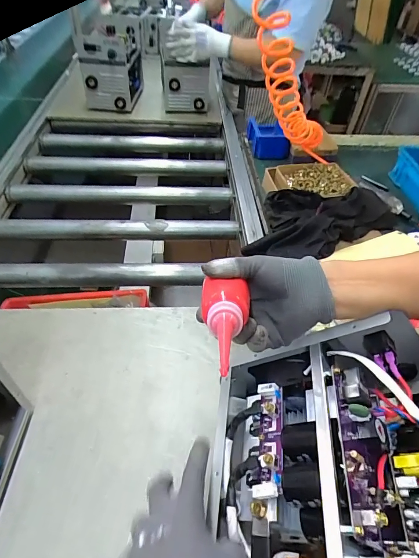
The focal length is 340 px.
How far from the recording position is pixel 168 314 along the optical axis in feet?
2.030

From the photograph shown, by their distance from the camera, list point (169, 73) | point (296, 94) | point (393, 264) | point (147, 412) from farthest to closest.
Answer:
point (169, 73) > point (296, 94) > point (147, 412) > point (393, 264)

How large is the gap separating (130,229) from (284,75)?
46.5 centimetres

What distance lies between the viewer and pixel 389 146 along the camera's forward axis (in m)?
1.124

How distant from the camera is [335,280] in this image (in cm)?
33.3

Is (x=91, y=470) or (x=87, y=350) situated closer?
(x=91, y=470)

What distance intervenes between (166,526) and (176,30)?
1219 mm

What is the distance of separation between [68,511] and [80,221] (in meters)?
0.584

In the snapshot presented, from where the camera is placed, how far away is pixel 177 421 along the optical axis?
493 millimetres

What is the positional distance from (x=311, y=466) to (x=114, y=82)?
1247 mm

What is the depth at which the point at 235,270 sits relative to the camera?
337 millimetres

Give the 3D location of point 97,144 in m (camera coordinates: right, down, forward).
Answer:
(-0.371, -0.447, 1.142)

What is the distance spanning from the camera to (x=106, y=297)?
817mm

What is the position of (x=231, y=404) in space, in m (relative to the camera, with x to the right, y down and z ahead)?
(0.027, 0.152, 0.416)

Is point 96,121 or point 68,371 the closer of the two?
point 68,371

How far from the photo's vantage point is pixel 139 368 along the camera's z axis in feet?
1.779

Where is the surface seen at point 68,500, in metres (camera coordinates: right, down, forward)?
(-0.170, 0.266, 0.412)

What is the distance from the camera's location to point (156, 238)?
0.838 meters

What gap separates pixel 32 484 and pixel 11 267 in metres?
0.430

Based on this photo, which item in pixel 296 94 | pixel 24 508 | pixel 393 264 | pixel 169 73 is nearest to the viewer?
pixel 393 264

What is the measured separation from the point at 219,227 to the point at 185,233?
0.272 feet

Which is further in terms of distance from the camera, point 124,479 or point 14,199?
point 14,199

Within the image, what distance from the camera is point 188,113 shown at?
4.061 feet
